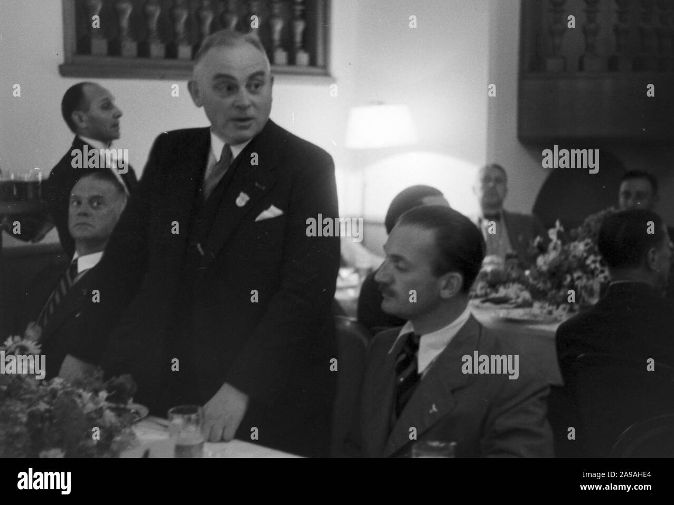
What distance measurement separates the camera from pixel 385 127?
209 cm

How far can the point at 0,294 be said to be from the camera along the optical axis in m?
2.20

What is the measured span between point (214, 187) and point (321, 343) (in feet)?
1.70

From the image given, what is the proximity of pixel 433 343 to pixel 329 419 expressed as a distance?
18.7 inches

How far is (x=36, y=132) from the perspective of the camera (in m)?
2.15

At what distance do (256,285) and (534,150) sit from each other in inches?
34.6

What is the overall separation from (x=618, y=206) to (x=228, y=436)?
1.26 meters

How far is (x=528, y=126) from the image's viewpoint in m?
2.18

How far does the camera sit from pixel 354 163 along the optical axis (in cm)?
214

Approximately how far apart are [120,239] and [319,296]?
1.89 ft

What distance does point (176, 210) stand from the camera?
6.89 feet

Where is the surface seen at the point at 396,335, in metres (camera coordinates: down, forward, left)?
(0.21, 1.90, -0.15)

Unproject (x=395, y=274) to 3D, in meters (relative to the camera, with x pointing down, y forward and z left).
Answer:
(0.05, 1.85, -0.14)

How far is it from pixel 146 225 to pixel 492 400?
3.48 feet

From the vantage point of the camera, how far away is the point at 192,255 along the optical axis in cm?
209

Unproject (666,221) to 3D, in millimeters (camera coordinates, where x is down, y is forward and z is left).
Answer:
(-88, 2185, -943)

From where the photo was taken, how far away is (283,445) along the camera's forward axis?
214 cm

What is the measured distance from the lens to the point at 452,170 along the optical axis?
2.17 m
